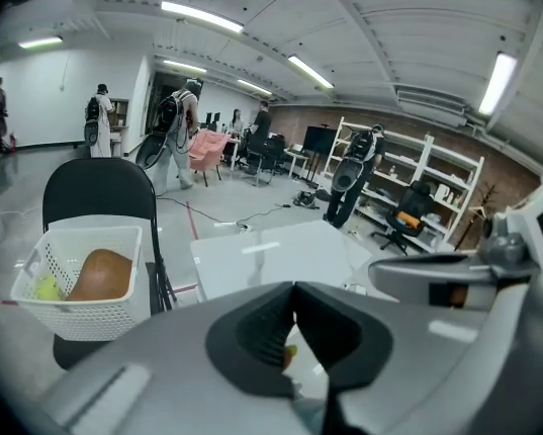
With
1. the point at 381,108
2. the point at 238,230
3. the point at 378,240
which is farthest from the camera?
the point at 381,108

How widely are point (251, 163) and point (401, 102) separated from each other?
329.1 centimetres

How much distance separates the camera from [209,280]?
1.715 feet

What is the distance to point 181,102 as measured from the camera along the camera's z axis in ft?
4.460

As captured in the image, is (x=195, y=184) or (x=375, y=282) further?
(x=195, y=184)

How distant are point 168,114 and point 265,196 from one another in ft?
5.904

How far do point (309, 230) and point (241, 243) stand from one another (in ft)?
1.636

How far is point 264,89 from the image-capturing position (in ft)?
13.409

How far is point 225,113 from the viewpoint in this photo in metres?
4.859

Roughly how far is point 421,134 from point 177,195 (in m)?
4.592

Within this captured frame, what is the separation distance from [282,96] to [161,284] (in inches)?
240.32

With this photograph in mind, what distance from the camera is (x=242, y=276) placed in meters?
0.577

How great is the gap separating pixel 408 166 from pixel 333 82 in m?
2.536

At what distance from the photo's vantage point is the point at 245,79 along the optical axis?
3685 millimetres

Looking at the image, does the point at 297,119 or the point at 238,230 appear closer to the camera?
the point at 238,230

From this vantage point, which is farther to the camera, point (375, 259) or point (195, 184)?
point (195, 184)

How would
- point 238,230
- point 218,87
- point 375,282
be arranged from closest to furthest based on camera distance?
point 375,282 → point 238,230 → point 218,87

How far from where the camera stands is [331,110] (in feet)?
12.189

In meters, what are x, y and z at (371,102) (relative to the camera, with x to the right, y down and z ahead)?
(2.444, -2.886, 2.701)

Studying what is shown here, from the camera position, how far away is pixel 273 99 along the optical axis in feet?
16.802

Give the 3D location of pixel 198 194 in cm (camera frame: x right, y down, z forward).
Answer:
(-102.2, -30.5, 204.8)

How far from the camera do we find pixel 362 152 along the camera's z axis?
153.8cm

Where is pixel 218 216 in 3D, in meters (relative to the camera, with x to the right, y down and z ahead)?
(-0.593, -0.002, 1.700)
